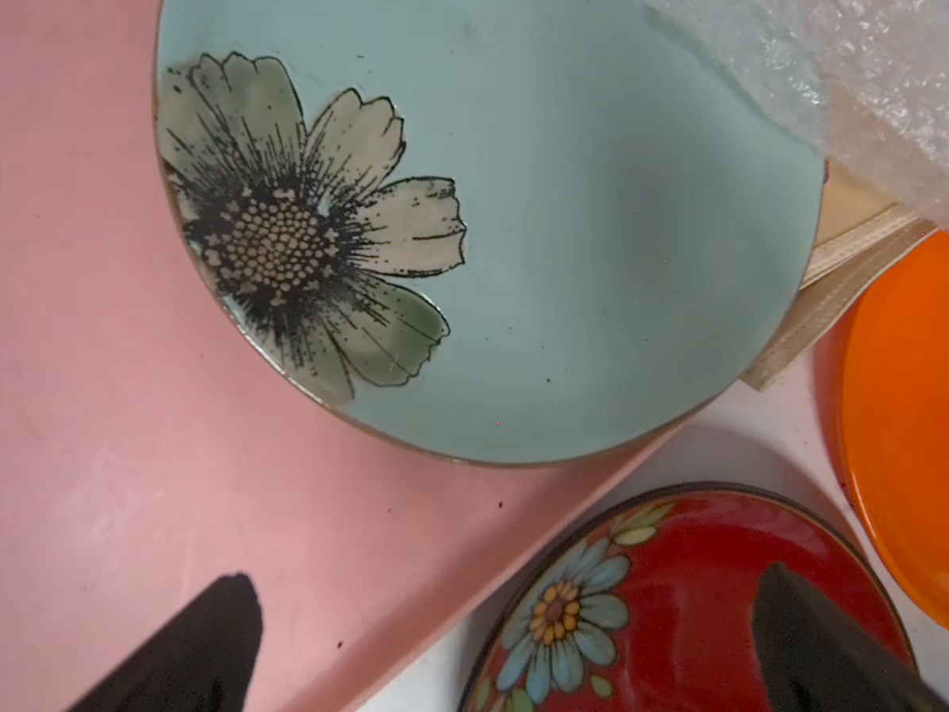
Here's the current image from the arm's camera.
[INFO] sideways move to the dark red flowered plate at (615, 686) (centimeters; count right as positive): 3.5
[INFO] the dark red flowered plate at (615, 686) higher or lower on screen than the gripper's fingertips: lower
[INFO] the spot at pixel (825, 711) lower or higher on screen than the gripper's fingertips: lower
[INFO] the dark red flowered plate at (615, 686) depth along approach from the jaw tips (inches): 1.4
